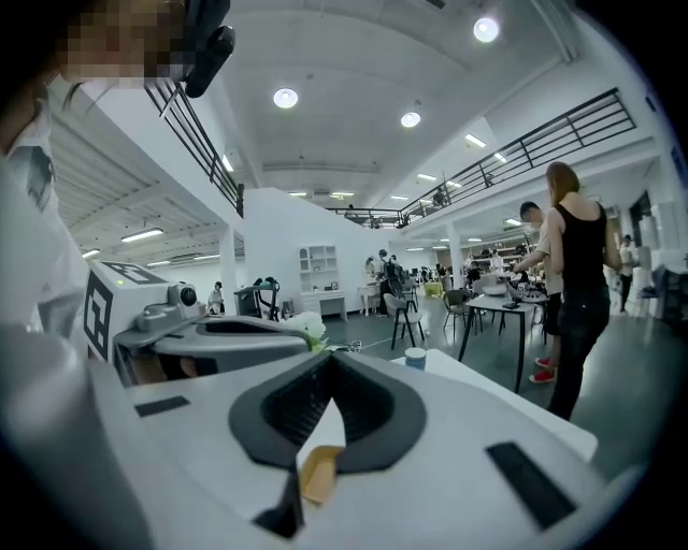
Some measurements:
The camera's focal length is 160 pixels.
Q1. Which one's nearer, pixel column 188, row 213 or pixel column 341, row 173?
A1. pixel column 188, row 213

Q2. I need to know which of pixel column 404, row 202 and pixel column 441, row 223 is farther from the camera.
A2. pixel column 404, row 202

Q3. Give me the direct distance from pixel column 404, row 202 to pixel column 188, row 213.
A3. 6.89 m

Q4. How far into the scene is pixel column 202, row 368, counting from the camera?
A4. 0.08 m

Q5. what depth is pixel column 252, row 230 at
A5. 3.49 m

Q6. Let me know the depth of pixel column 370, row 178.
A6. 5.66 m

